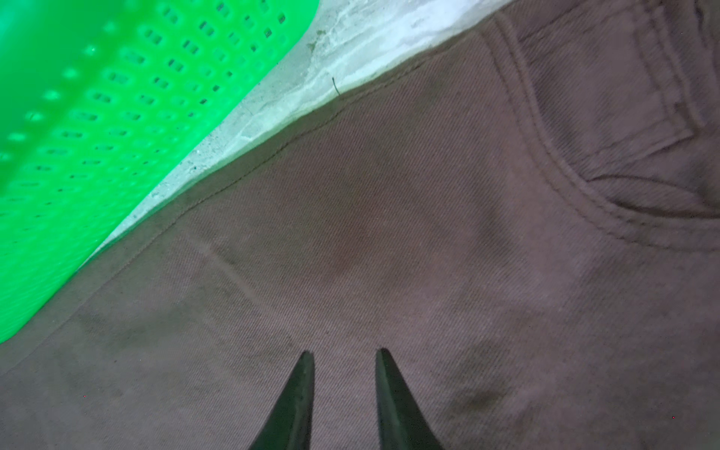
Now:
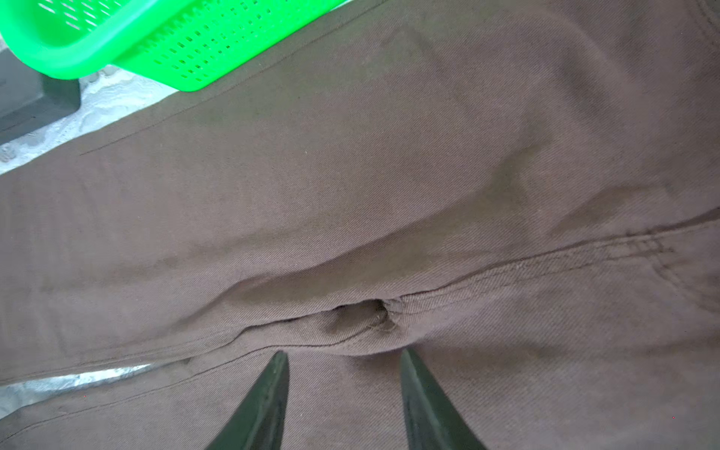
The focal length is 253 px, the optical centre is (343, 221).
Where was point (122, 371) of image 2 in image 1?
out of view
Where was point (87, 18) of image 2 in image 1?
out of view
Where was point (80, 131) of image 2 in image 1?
out of view
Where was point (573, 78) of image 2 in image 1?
[480, 236]
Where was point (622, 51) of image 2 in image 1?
[534, 189]
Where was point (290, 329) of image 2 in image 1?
out of view
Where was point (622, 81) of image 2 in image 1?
[544, 231]
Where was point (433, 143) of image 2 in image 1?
[325, 350]
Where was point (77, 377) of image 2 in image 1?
out of view
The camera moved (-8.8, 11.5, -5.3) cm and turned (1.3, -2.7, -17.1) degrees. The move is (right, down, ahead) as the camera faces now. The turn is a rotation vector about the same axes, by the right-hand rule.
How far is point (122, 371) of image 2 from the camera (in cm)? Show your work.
Match in image 1: out of view, so can't triangulate
Depth: about 24.2 cm
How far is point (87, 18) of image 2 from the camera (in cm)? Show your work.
Match in image 1: out of view, so can't triangulate
Depth: about 19.1 cm
